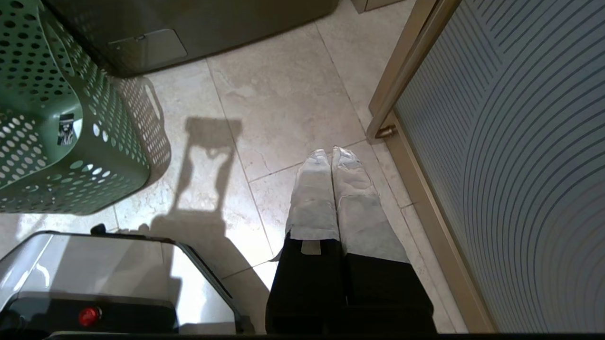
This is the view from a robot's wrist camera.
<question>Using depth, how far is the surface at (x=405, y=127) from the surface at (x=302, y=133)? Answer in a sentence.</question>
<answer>In the real scene, the surface at (x=405, y=127) and the surface at (x=302, y=133) are separated by 24.9 cm, point to point.</answer>
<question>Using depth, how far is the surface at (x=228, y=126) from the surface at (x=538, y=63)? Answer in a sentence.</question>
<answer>In the real scene, the surface at (x=228, y=126) and the surface at (x=538, y=63) are separated by 63.1 cm, point to point.</answer>
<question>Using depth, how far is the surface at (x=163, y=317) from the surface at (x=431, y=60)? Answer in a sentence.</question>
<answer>In the real scene, the surface at (x=163, y=317) and the surface at (x=431, y=60) are separated by 57.6 cm, point to point.</answer>
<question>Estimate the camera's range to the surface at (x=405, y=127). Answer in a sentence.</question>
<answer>The camera sees the surface at (x=405, y=127) at a depth of 64.4 cm.</answer>
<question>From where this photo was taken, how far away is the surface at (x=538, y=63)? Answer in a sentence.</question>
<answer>Along the camera's viewing axis, the surface at (x=538, y=63) is 31.8 cm out.</answer>
